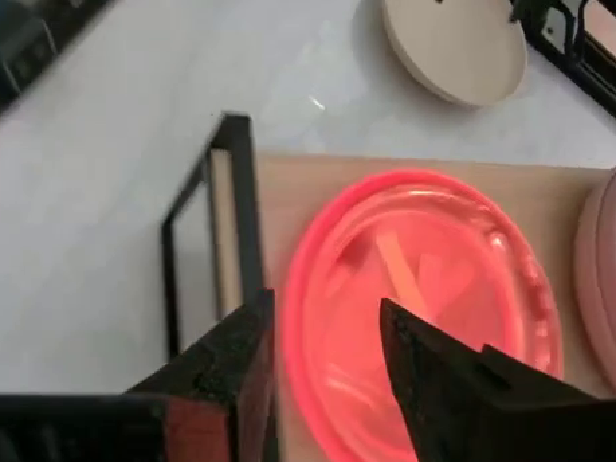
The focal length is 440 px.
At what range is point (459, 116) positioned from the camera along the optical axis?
48.8 cm

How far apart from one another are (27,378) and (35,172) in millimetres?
139

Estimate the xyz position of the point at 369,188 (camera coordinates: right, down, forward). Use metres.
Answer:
(0.029, -0.020, 0.213)

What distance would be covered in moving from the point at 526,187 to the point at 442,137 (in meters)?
0.202

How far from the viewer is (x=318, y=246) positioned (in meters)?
0.196

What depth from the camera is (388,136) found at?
17.20 inches

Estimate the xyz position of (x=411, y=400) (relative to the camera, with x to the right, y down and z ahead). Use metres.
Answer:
(0.020, 0.033, 0.086)

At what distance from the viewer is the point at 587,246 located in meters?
0.268

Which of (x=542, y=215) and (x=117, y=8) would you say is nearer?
(x=542, y=215)

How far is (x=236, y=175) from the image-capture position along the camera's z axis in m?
0.163

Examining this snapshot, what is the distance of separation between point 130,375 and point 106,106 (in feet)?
0.660

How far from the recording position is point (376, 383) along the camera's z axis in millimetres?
200

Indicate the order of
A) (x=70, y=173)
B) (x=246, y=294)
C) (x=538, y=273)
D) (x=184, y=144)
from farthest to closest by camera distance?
(x=184, y=144)
(x=70, y=173)
(x=538, y=273)
(x=246, y=294)

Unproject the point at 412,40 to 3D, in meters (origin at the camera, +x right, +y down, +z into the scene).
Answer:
(0.112, -0.206, 0.476)

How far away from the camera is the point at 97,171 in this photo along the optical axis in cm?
31.0

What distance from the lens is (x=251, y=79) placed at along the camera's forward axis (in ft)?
1.262

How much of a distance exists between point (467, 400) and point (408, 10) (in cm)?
50.5

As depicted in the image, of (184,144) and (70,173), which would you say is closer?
(70,173)

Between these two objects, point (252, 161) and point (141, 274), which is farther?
point (141, 274)

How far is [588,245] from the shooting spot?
10.50 inches

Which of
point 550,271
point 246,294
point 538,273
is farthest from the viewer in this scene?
point 550,271

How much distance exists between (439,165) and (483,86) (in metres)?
0.306

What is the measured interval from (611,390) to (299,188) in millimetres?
223
